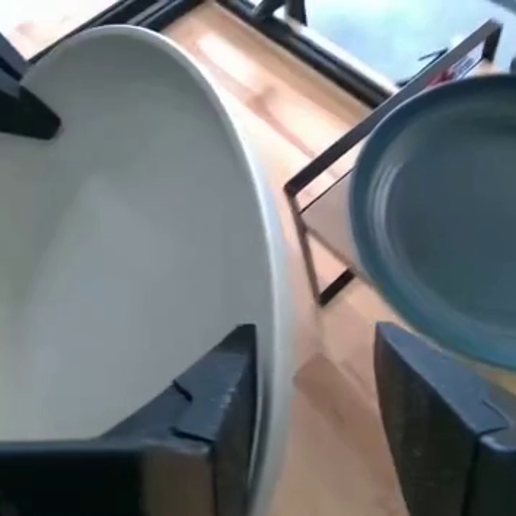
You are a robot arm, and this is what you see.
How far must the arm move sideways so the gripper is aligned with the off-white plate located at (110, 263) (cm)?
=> Left by 7.3 centimeters.
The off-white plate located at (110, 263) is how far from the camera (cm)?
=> 17.7 centimeters.
